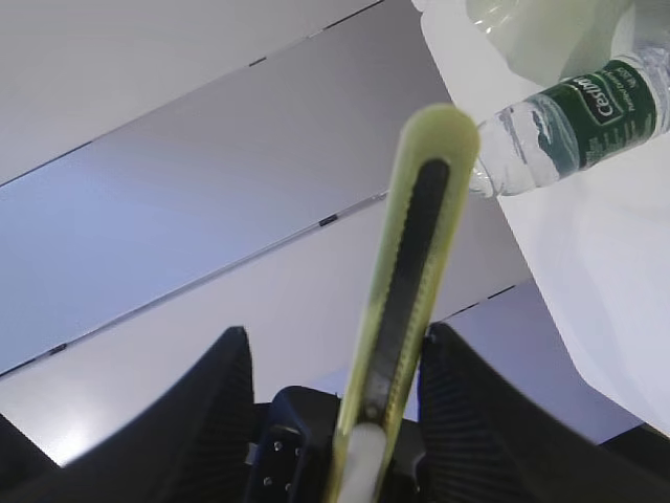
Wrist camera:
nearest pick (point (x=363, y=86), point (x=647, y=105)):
point (x=647, y=105)
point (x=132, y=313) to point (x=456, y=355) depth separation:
1304 mm
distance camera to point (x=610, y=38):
316 mm
